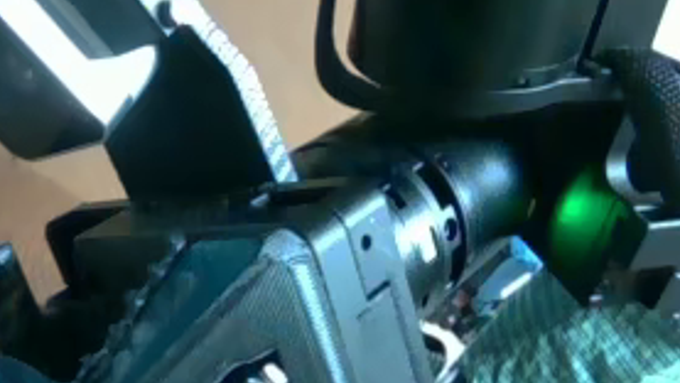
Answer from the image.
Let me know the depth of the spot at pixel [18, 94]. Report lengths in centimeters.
15.3 cm
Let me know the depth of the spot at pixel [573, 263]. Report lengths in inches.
9.0 in
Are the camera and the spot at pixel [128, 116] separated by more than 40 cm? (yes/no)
no
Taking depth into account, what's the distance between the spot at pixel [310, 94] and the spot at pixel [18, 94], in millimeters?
752 mm
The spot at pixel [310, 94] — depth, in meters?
0.900 m
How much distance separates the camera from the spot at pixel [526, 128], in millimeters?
228 mm
